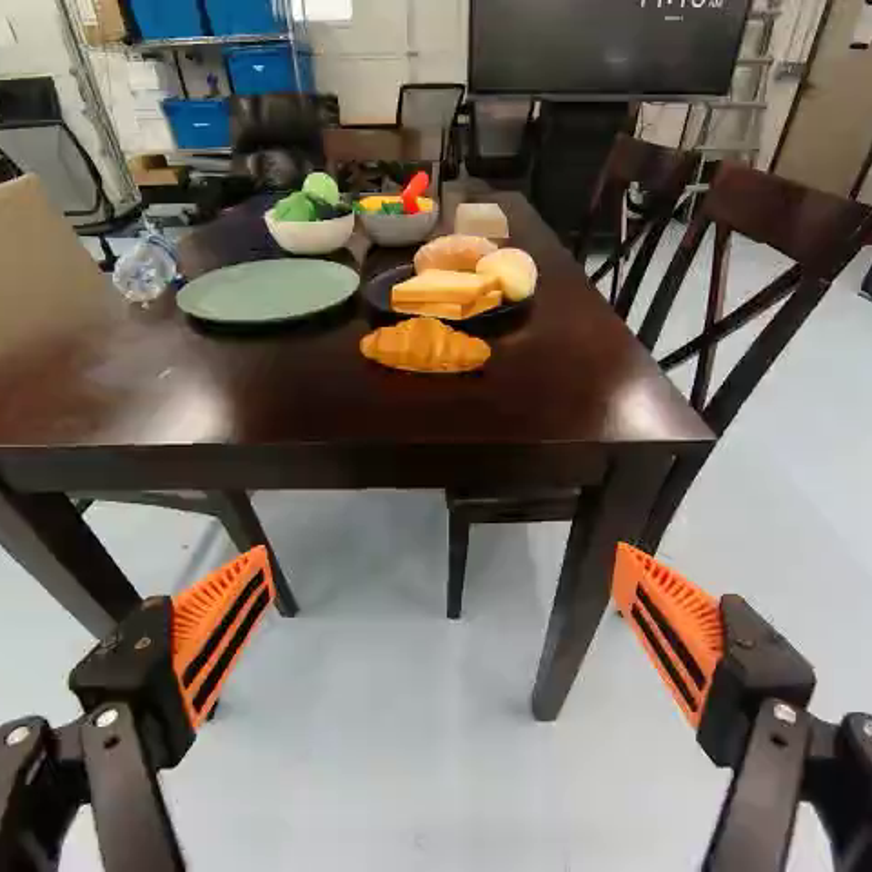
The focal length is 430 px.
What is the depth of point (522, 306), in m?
0.607
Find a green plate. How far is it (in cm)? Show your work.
Location: (262, 291)
Edge pixels: (177, 301), (359, 281)
Size in the image = √((359 - 177)² + (301 - 281)²) = 183 px
Actual size ≈ 25.0 cm
Depth = focal length · actual size / size in the image = 430 · 25.0 / 183 = 58.7 cm
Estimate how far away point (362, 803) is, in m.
0.734
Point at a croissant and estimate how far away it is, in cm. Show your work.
Location: (418, 344)
Edge pixels: (360, 345), (487, 345)
Size in the image = 487 - 360 = 127 px
Actual size ≈ 13.8 cm
Depth = focal length · actual size / size in the image = 430 · 13.8 / 127 = 46.7 cm
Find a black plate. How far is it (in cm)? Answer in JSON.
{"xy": [378, 289], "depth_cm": 63.0}
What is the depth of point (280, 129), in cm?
258.4
